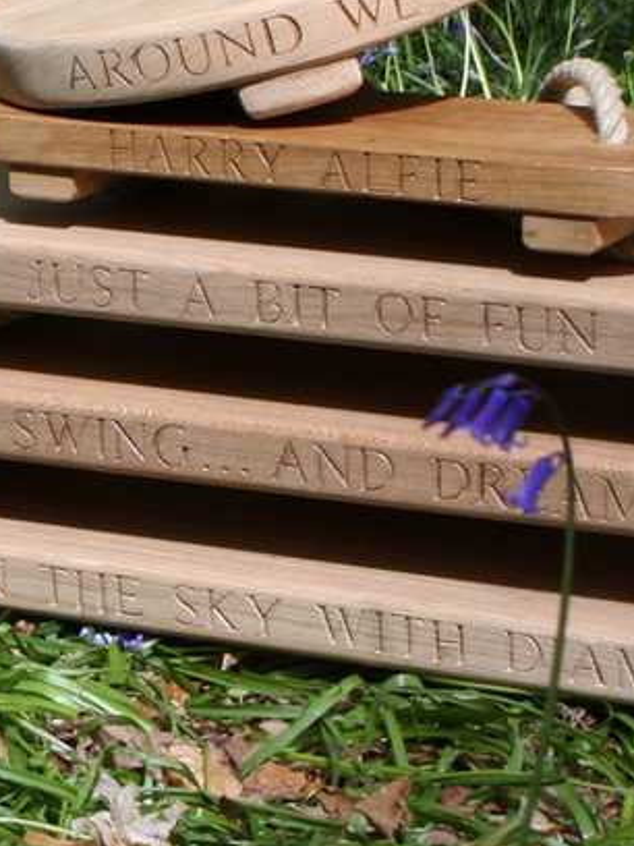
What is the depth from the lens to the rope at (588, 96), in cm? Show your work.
Edge pixels: (545, 75), (629, 133)
Real size parallel to the image plane ≈ 13.1 cm
Apparent size = √((629 - 545)² + (133 - 75)²) = 102 px
Focal length ≈ 2190 px
Distance = focal length · real size / apparent size = 2190 · 13.1 / 102 = 281.3 cm
